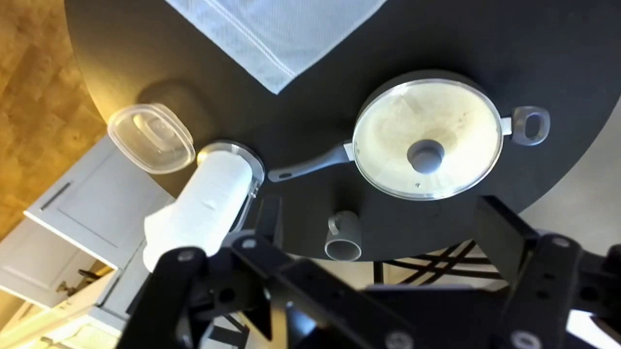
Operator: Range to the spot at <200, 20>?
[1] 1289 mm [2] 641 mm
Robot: 2
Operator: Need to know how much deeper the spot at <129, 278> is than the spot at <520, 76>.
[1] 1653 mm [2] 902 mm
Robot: 2
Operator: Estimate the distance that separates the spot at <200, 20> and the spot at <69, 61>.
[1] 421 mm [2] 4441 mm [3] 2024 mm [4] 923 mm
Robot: 3
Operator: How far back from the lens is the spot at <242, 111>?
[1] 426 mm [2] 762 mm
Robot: 2
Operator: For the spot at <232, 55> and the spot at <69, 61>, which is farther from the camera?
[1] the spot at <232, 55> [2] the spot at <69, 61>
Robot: 2
